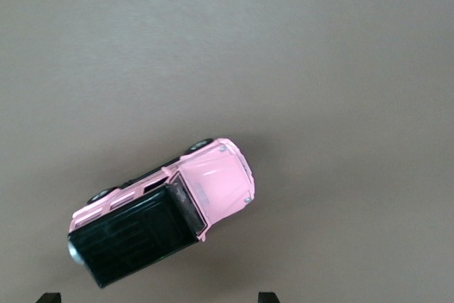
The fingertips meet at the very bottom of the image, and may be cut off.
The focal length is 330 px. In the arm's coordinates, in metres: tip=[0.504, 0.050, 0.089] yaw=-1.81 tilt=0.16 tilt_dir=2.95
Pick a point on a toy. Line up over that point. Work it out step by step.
Toy: at (138, 222)
Spot straight below the gripper: (163, 257)
Offset right in the image: about -0.015 m
Offset up in the image: about 0.023 m
Image right, in the arm's axes = (cos(yaw), sin(yaw)) = (cos(-1.81), sin(-1.81)) = (-0.237, -0.972)
Image up, in the arm's axes = (-sin(yaw), cos(yaw)) = (0.972, -0.237)
Move = offset right * image right + offset up * image up = -0.015 * (-0.237, -0.972) + 0.023 * (0.972, -0.237) = (0.026, 0.009) m
Target = tip + move = (0.504, 0.050) + (0.026, 0.009) = (0.530, 0.059) m
Length of the move = sqrt(0.026^2 + 0.009^2) = 0.028 m
Already lined up (within 0.02 m)? 0.028 >= 0.02, so no
